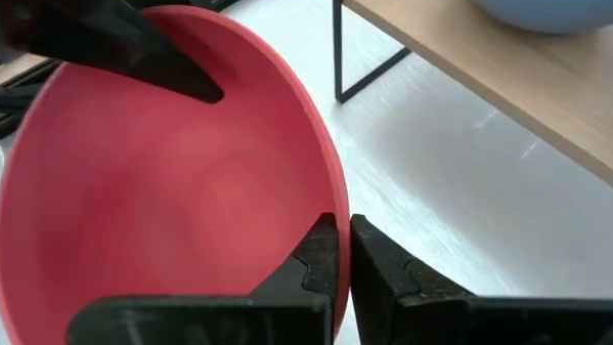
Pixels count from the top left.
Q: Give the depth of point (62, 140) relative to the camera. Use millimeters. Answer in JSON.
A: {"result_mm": 151}
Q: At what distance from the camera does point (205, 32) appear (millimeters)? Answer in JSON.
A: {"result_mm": 121}
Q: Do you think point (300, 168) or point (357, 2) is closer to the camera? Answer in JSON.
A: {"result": "point (300, 168)"}
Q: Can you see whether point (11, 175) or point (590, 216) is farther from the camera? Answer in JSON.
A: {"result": "point (590, 216)"}
